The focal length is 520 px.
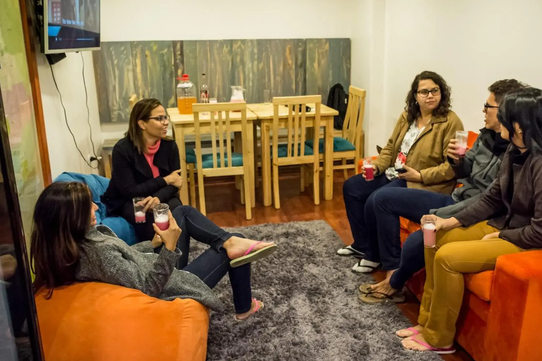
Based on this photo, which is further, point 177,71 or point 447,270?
point 177,71

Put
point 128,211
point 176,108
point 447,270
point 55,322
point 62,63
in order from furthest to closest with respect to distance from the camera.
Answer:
point 176,108, point 62,63, point 128,211, point 447,270, point 55,322

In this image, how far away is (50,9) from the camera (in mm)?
2846

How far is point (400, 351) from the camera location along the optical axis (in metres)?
2.33

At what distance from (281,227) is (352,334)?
4.91 feet

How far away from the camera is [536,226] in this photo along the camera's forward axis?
6.72 ft

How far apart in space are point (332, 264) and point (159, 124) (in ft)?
4.37

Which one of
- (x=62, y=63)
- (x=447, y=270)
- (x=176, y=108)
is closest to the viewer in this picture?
(x=447, y=270)

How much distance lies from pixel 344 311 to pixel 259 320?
0.44 m

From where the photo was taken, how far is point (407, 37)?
4735 millimetres

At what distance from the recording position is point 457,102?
395cm

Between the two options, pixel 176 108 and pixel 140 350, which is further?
pixel 176 108

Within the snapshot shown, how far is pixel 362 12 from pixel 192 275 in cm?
392

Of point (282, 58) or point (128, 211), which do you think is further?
point (282, 58)

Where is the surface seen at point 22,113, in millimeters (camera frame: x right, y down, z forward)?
(-1275, -345, 2761)

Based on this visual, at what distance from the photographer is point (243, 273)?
2532 mm

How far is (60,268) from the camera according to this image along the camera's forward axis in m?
1.84

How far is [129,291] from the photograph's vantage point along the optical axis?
6.29 feet

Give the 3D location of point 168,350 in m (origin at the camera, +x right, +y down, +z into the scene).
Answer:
(-0.37, 0.62, 1.92)

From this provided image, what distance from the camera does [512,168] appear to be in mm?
2224

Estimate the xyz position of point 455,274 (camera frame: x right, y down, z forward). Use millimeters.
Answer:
(773, 396, 2170)

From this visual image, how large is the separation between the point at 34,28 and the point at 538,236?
2766 millimetres

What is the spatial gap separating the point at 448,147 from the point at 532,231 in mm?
905
